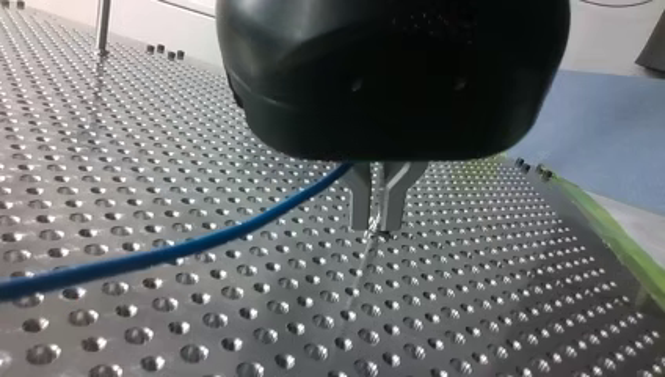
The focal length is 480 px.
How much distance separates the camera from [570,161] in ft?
2.849

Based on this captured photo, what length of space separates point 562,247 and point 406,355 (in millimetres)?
240

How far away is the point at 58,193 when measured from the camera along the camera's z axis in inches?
9.23

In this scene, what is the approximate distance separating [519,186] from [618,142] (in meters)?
0.494

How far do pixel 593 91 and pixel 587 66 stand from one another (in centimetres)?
22.5

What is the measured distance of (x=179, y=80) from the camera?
53.0 cm

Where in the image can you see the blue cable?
(179, 250)

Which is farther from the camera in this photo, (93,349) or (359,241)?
(359,241)

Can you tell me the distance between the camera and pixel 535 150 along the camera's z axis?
35.14 inches

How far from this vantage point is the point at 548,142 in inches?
35.65

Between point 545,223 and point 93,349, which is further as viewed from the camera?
point 545,223

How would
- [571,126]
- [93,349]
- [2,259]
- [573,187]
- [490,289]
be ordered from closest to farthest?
[93,349] → [2,259] → [490,289] → [573,187] → [571,126]

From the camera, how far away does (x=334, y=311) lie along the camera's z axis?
0.688ft

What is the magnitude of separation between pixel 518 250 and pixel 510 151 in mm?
590

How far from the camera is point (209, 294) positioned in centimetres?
19.6

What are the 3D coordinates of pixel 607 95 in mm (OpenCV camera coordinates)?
(566, -227, 1003)

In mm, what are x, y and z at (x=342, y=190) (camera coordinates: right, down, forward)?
(4, -9, 356)

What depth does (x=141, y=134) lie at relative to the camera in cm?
34.3
